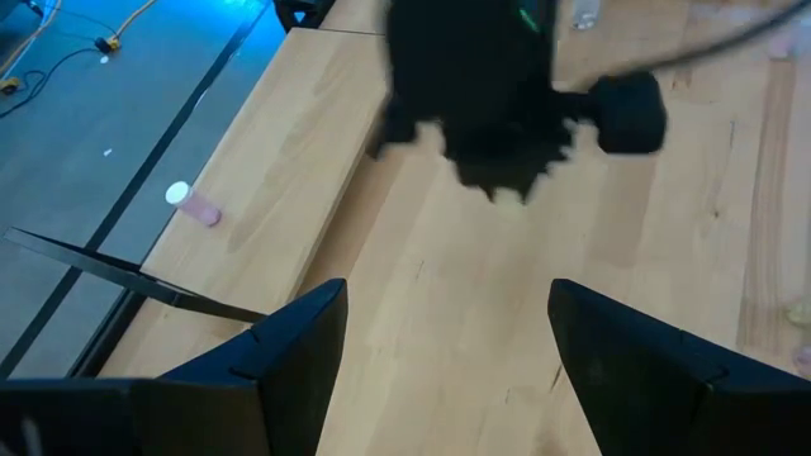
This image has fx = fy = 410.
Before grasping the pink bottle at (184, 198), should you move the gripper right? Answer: no
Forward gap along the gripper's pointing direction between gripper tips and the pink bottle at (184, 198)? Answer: 32.3 cm
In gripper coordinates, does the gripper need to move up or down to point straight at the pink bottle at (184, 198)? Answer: down
